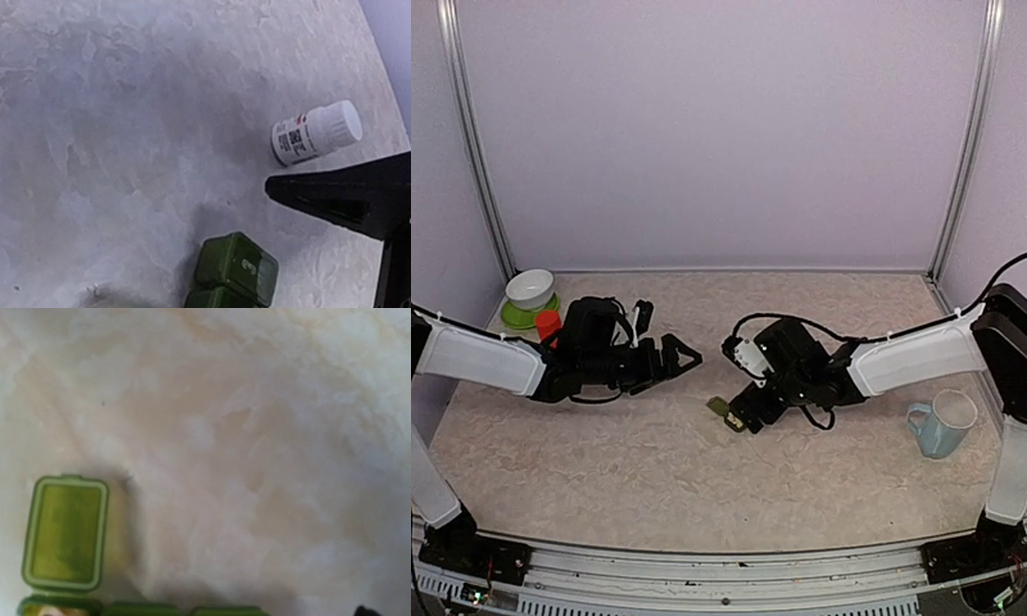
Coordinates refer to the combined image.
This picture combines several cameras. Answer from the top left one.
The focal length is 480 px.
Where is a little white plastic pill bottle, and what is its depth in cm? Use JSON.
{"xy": [315, 132], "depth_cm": 30.9}
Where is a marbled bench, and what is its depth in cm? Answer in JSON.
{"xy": [8, 34], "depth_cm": 20.2}
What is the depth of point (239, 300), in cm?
22.3
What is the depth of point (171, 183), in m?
0.251
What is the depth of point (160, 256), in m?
0.232
